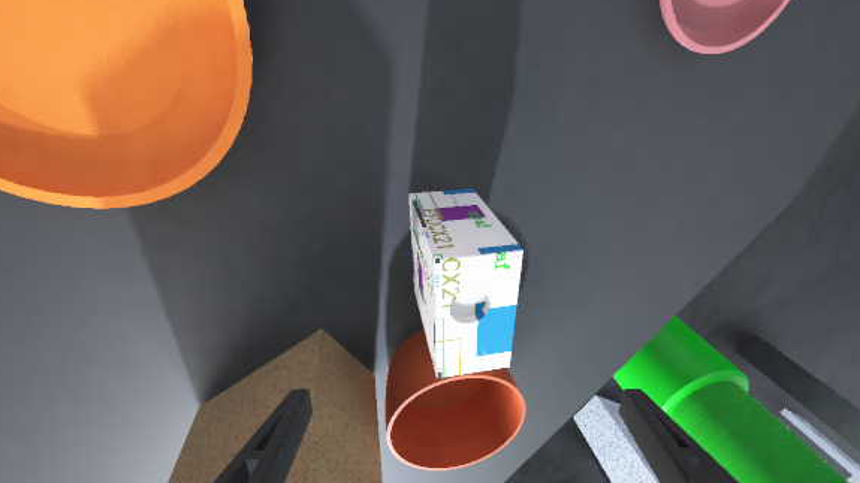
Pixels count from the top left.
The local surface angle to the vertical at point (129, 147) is 73 deg.
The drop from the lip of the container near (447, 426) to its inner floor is 4.5cm.
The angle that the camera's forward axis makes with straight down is 28 deg.
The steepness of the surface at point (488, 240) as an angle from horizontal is 90 deg.
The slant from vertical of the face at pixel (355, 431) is 0 deg.
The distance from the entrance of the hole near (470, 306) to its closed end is 0.5cm.
